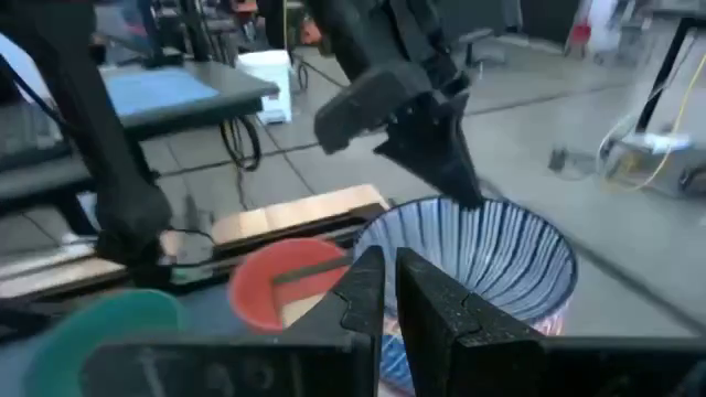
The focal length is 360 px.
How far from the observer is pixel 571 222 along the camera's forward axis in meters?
1.83

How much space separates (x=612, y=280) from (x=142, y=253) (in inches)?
68.15

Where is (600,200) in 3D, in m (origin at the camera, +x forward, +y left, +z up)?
(1.970, -1.369, -0.002)

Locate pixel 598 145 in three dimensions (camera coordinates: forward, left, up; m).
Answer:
(2.496, -1.719, 0.390)

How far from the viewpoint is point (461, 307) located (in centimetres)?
6.6

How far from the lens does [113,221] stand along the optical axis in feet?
1.42

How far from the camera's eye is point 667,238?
66.12 inches

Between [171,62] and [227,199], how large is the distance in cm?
117.7

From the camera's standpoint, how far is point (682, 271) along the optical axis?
1.51 meters

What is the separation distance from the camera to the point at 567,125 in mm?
2805

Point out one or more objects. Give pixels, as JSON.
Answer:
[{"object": "pink-red bowl", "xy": [552, 321]}]

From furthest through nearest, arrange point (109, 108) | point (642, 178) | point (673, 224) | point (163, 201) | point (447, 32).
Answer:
1. point (642, 178)
2. point (673, 224)
3. point (163, 201)
4. point (109, 108)
5. point (447, 32)

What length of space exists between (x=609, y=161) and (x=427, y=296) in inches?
110.28

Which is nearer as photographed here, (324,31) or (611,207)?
(324,31)

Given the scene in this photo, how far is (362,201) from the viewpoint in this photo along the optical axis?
0.68m

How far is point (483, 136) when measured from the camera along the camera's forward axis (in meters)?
2.75

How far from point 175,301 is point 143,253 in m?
0.11

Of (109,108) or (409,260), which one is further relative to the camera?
(109,108)
